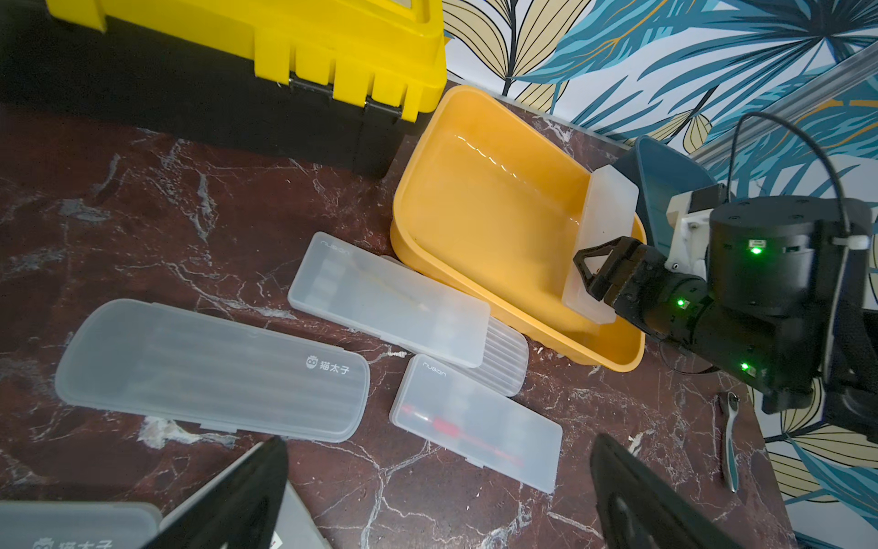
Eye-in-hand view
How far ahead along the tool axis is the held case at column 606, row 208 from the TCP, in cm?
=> That'd be 33.9 centimetres.
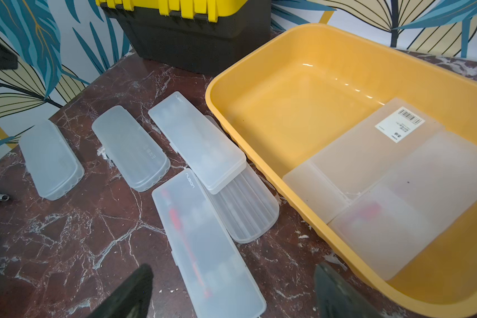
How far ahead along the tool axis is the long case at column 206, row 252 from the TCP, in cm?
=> That'd be 10.1 centimetres.
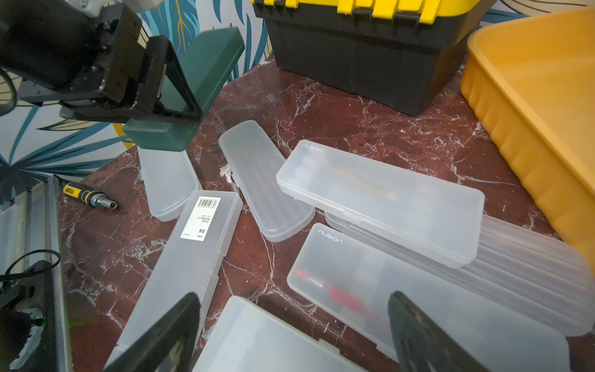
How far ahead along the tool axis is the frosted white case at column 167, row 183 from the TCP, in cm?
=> That'd be 22.3 centimetres.
